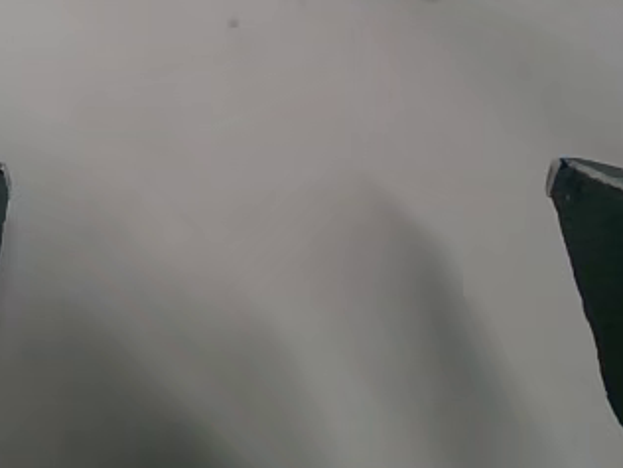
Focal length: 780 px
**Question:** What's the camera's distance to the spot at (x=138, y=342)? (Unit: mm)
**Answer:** approx. 114 mm

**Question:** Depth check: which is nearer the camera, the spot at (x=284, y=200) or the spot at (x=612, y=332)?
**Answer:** the spot at (x=612, y=332)

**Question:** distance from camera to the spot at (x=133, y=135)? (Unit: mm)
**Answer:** approx. 135 mm

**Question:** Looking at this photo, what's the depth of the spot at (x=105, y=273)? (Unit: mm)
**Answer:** approx. 118 mm

